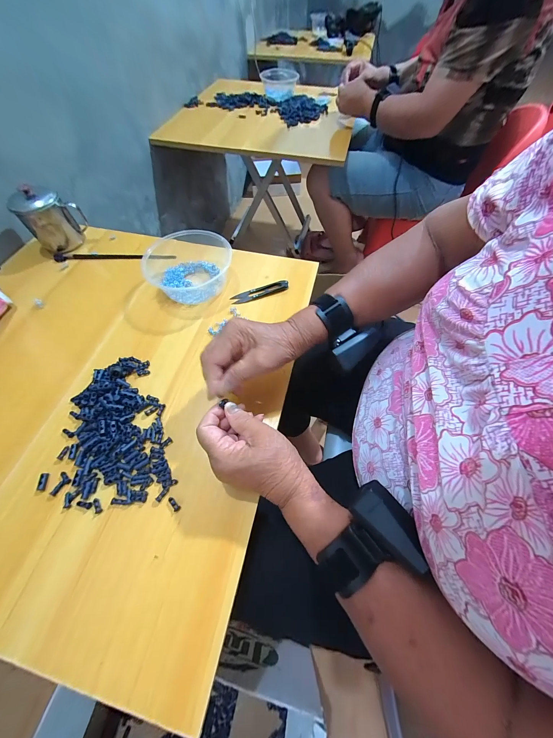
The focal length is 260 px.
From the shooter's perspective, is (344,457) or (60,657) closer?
(60,657)

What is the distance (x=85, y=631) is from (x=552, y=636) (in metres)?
0.35

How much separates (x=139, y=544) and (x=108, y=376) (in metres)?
0.22

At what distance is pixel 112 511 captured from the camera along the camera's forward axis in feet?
0.95

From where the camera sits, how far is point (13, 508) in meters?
0.29

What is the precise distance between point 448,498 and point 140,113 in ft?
3.59

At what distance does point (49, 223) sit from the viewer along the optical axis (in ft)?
1.50

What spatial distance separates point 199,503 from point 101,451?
0.14 m

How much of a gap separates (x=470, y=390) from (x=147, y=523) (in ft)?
1.11

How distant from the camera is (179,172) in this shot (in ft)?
2.91

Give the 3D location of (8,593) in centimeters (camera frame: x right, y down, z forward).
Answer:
(-26.7, 22.3, 25.6)

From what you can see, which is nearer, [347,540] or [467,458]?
[467,458]

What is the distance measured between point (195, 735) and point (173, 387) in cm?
32.6

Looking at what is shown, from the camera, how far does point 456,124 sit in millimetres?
666

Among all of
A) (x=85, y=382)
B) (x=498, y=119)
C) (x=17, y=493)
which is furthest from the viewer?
(x=498, y=119)

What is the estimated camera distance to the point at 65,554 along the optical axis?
0.897 feet

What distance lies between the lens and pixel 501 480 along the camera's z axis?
0.15m

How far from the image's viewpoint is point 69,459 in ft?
1.03

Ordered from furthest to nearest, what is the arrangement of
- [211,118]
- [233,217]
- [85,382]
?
[233,217] > [211,118] > [85,382]

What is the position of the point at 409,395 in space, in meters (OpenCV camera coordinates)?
(0.126, 0.026, 0.243)

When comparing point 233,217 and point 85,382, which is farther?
point 233,217

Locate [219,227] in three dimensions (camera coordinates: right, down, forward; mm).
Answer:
(-292, -725, 1324)

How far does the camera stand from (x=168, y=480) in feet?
0.99
